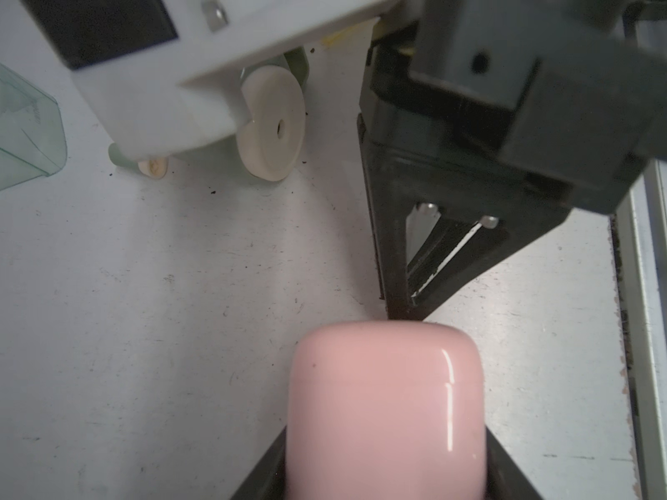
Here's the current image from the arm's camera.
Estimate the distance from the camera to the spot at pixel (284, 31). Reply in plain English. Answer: Estimated at 6.7 cm.
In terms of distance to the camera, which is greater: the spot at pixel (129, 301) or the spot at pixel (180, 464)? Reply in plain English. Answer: The more distant is the spot at pixel (129, 301).
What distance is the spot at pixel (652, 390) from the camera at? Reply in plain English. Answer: Roughly 11.6 cm from the viewpoint.
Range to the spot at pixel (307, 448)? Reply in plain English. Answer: The spot at pixel (307, 448) sits about 7.0 cm away.
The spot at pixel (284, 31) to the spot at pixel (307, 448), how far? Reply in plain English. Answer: Around 9.3 cm.
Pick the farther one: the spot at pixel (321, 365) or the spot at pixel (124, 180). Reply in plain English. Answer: the spot at pixel (124, 180)
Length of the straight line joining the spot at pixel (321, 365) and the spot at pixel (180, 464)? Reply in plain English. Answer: The distance is about 12.9 cm.
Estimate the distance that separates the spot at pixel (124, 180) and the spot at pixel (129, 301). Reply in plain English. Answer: It comes to 7.2 cm.
